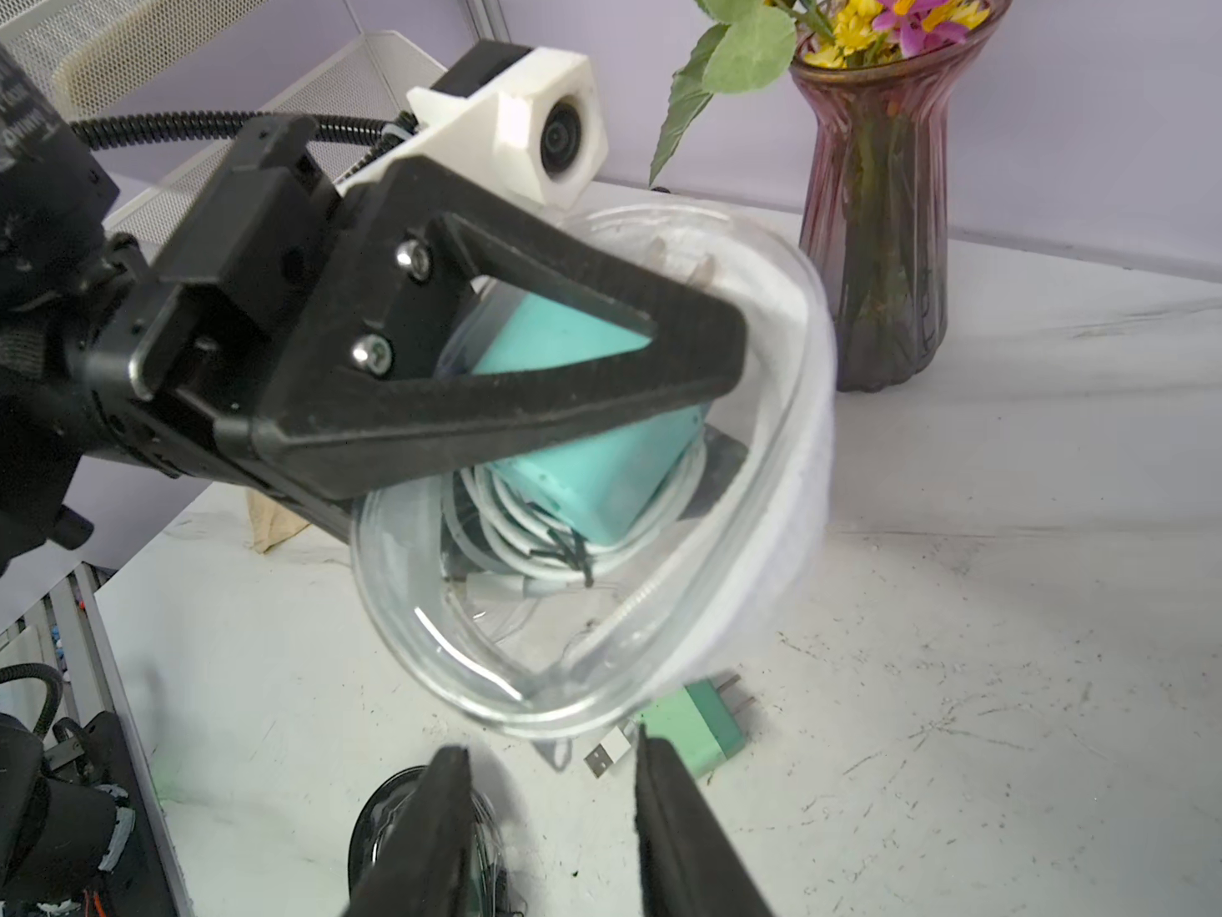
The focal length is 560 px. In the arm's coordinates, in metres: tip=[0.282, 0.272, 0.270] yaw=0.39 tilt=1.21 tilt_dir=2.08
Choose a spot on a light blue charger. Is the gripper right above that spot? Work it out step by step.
Light blue charger: pixel (592, 479)
Where the gripper would land: (549, 772)
Gap right in the picture: about 0.016 m
Gap up in the picture: about 0.038 m
Picture right, in the arm's axes = (cos(yaw), sin(yaw)) = (cos(0.39), sin(0.39)) = (0.925, 0.380)
Picture up, in the arm's axes = (-sin(yaw), cos(yaw)) = (-0.380, 0.925)
Move = gap right * picture right + gap up * picture up = 0.016 * (0.925, 0.380) + 0.038 * (-0.380, 0.925) = (0.000, 0.041) m
New position = tip + move = (0.282, 0.272) + (0.000, 0.041) = (0.282, 0.313) m
Length of the move = sqrt(0.000^2 + 0.041^2) = 0.041 m
Lined up (within 0.02 m)? 0.041 >= 0.02, so no
